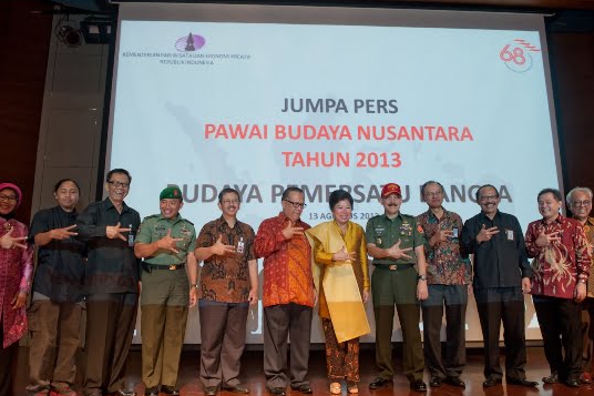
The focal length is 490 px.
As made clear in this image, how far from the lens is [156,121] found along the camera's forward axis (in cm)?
404

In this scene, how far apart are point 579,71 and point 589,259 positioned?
2649 millimetres

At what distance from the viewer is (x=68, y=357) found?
297 cm

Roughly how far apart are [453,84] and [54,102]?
3.86 m

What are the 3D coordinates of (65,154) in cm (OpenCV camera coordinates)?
(-228, -43, 481)

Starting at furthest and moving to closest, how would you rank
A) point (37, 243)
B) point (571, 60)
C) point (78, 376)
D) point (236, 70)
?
point (571, 60)
point (236, 70)
point (78, 376)
point (37, 243)

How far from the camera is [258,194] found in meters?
3.98

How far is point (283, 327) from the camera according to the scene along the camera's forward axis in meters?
3.11

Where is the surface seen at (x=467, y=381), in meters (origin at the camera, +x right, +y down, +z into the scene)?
(1.16, 1.25, 3.35)

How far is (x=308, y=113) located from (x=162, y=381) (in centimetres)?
236

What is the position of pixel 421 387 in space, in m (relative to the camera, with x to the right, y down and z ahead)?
(0.78, 1.19, 3.07)

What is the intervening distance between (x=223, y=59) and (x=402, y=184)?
1.87 meters

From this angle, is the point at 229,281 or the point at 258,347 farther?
the point at 258,347

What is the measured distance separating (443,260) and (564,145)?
2.21 metres

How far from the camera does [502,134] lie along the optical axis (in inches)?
165

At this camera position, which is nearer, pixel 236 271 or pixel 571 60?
pixel 236 271

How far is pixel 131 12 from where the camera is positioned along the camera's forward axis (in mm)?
4345

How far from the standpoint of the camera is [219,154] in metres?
4.02

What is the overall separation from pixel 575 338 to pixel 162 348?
8.84 feet

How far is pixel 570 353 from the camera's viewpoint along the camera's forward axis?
3241mm

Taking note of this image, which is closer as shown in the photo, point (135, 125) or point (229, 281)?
point (229, 281)

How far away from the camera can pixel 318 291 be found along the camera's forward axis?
321cm

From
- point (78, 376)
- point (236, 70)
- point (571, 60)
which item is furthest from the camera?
point (571, 60)
